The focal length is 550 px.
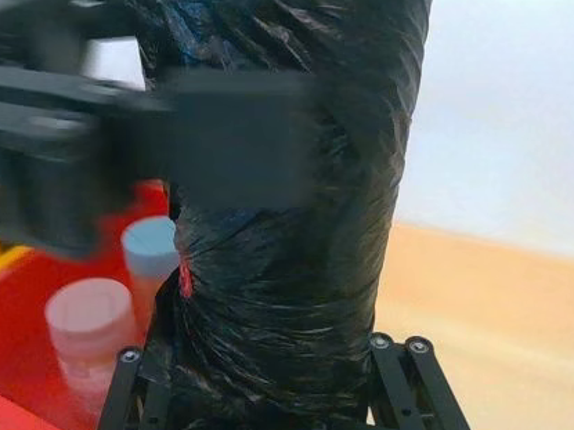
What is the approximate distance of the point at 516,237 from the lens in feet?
1.41

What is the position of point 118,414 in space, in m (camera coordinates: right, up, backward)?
(-0.040, -0.047, -0.127)

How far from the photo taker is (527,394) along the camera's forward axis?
0.39 meters

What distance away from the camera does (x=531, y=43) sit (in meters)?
0.36

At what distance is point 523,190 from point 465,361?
133 millimetres

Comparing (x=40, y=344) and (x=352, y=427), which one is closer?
(x=352, y=427)

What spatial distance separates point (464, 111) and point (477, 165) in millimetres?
44

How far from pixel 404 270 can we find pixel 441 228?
0.149 ft

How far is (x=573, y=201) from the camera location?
1.319 ft

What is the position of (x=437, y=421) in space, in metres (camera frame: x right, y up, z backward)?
(0.036, -0.049, -0.134)

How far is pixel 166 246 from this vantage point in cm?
37.8

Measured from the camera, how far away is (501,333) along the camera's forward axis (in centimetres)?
42.9

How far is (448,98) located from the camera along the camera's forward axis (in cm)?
39.8

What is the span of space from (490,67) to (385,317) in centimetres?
20.4

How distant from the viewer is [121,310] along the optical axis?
32.3 centimetres

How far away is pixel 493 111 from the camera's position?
1.282ft

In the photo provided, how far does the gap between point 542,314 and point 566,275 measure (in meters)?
0.04

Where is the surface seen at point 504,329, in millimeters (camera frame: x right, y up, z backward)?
(165, -87, -431)

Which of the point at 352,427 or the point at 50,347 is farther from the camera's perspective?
the point at 50,347

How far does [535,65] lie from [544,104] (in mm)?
28

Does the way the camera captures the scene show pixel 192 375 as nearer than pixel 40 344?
Yes
